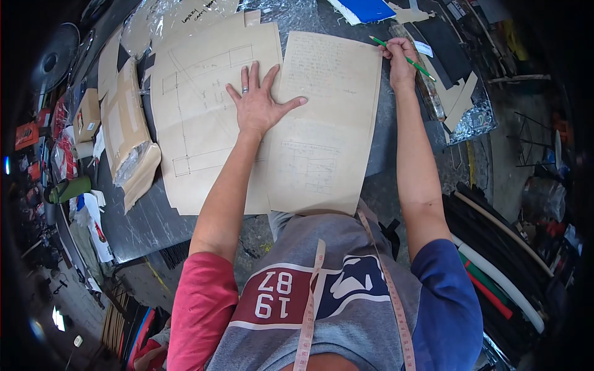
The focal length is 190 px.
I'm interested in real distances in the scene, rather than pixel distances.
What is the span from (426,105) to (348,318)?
47.4cm

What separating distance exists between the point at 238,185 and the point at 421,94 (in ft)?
1.529

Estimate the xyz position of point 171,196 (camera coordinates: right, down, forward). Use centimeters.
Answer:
(-38.0, 0.7, 48.3)

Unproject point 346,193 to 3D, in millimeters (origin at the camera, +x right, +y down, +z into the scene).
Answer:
(116, -2, 440)

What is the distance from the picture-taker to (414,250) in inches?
10.12

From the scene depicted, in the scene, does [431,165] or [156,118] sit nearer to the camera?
[431,165]

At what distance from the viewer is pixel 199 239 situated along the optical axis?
25.4 cm

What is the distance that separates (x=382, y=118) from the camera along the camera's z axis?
1.254 ft

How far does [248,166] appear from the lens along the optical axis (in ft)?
1.141

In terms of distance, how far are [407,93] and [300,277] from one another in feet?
1.289

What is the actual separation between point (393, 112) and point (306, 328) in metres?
0.451

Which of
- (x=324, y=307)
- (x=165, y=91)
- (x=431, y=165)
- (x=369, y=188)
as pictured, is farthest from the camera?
(x=369, y=188)

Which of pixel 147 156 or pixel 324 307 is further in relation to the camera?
pixel 147 156

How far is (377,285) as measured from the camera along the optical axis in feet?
0.681

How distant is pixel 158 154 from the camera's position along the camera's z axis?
43.9cm

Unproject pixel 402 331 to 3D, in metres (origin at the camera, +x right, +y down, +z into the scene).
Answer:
(0.117, 0.154, 0.146)

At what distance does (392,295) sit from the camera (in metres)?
0.200

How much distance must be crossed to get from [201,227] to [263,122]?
245 millimetres

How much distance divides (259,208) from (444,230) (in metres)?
0.409

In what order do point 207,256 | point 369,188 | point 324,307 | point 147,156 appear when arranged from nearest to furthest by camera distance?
point 324,307 → point 207,256 → point 147,156 → point 369,188

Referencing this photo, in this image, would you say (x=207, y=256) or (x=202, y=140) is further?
(x=202, y=140)

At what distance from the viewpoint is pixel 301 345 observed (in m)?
0.140

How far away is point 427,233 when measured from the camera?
0.794 ft
